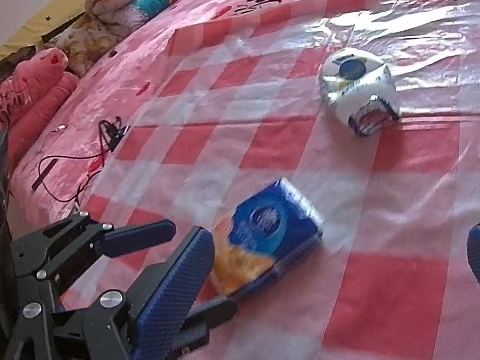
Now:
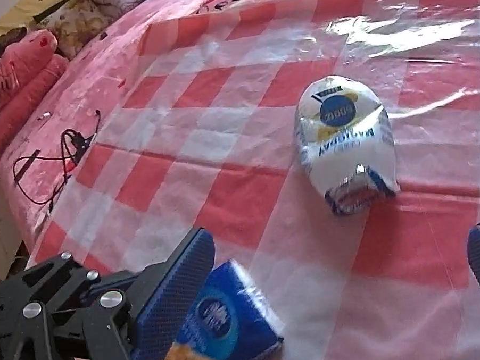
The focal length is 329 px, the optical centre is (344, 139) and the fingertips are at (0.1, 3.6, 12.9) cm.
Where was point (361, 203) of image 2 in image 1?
[374, 125]
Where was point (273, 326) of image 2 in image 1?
[315, 219]
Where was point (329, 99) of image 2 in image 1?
[345, 63]
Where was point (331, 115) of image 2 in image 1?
[347, 73]
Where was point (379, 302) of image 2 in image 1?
[394, 188]
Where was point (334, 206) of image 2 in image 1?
[356, 127]
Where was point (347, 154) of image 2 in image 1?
[363, 91]
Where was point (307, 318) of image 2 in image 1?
[341, 207]
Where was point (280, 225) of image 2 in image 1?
[313, 151]
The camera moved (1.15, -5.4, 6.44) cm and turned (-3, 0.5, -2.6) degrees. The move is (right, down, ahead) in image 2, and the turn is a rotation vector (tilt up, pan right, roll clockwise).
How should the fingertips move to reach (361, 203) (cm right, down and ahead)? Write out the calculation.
Match in image 1: (374, 125)
Lens distortion: small
With the camera's turn undone = (374, 125) rotated by (3, -0.5, 2.6) degrees = (372, 109)
Shift in y = 109 - 203 = -94 px
Pixels from centre = 109 - 139 = -30 px
Depth = (focal length * move down - pixels from centre * move ahead) / shift = (329 * (-5.4) - (-30) * 6.44) / (-94) = (-1776.6 - (-193.2)) / (-94) = -1583.4 / (-94) = 16.8 cm
Right of the camera = (x - centre x) * depth / focal length = (361 - 344) * 16.8 / 329 = 0.9 cm
Down from the camera = (y - centre y) * depth / focal length = (203 - 139) * 16.8 / 329 = 3.3 cm
From the fingertips = (right, down, depth) - fingertips = (0.9, 3.3, 16.8) - (0.1, 3.6, 12.9) = (0.8, -0.3, 3.9) cm
Would closing now pinch that exact spot? no
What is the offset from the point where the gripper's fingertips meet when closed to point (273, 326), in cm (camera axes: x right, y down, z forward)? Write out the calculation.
Match in image 1: (315, 219)
Lens distortion: too large to triangulate
Estimated depth: about 13.4 cm
Right of the camera: about -3.3 cm
Down from the camera: about 8.8 cm
From the fingertips = (right, down, depth) - fingertips = (-3.3, 8.8, 13.4) - (0.1, 3.6, 12.9) = (-3.4, 5.2, 0.5) cm
Would closing now pinch that exact spot? no
